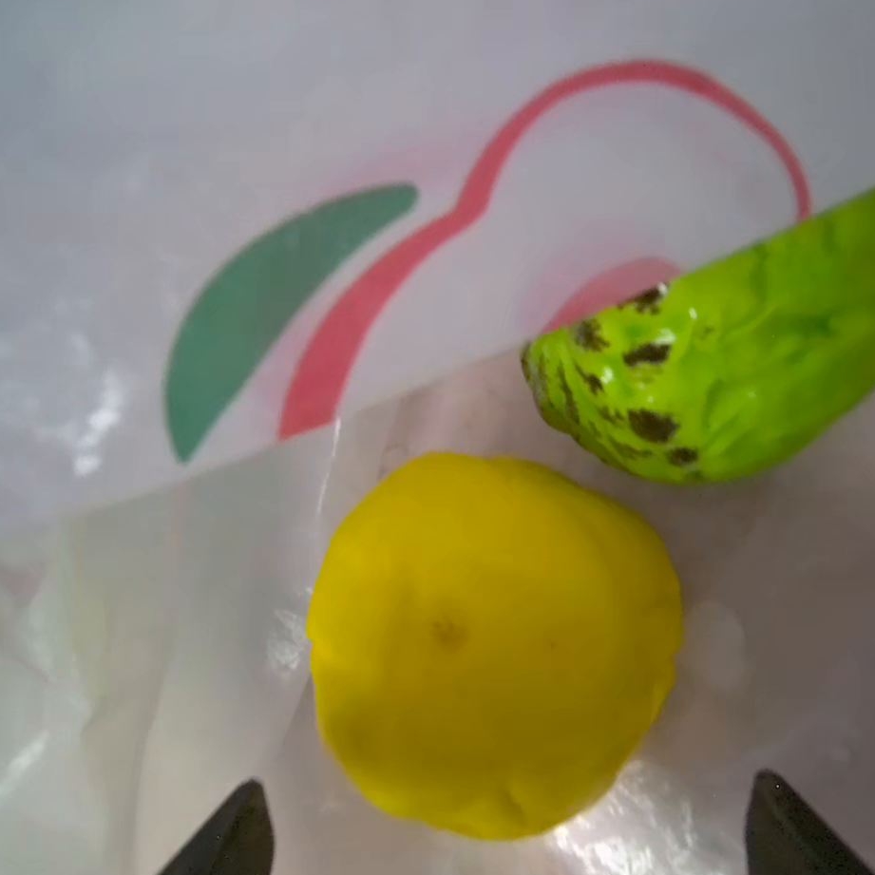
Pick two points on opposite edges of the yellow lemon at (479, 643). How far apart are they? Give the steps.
True size ≈ 6.9 cm
Edges: (313, 597), (666, 695)
Apparent size = √((666 - 313)² + (695 - 597)²) = 366 px
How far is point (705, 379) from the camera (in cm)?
9.7
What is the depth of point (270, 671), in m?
0.186
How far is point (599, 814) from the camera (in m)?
0.142
